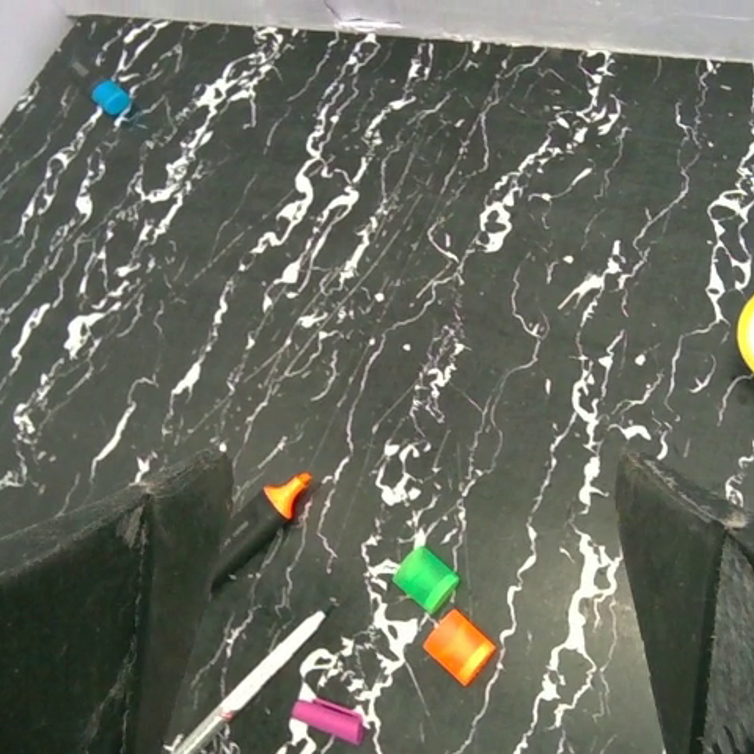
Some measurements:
viewer distance to the orange cap located at x=461, y=647: 14 in
the green cap located at x=428, y=580 z-depth: 15 in
d(the green cap located at x=428, y=580, the orange-tipped marker located at x=266, y=514): 4 in
the orange-tipped marker located at x=266, y=514 observed depth: 17 in
